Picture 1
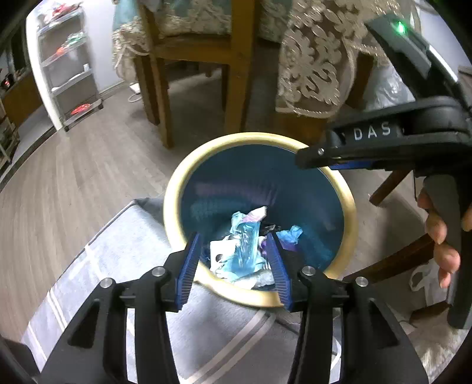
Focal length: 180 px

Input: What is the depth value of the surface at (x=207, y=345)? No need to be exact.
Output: 0.14 meters.
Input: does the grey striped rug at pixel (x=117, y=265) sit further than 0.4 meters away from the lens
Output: No.
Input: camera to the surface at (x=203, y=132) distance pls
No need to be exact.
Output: 0.73 meters.
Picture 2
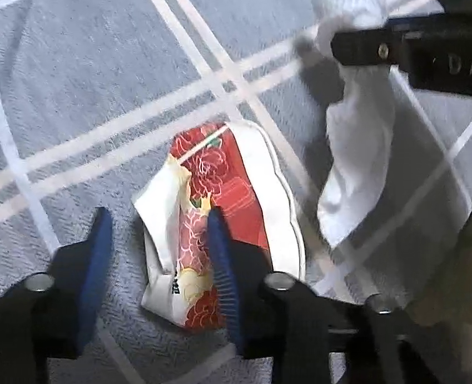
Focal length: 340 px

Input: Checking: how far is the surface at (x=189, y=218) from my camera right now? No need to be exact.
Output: 0.14 meters.
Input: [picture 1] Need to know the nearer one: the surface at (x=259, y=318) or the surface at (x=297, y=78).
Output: The surface at (x=259, y=318).
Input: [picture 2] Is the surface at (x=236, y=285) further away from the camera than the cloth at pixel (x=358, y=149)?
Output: No.
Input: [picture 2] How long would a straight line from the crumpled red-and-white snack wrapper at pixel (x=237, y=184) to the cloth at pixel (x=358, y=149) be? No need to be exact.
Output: 0.06 meters.
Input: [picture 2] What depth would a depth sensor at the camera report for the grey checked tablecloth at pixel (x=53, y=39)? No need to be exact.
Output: 0.16 meters.
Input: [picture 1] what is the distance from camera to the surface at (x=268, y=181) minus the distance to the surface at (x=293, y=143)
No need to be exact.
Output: 0.08 meters.
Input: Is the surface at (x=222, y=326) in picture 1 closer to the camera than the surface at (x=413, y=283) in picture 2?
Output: Yes.
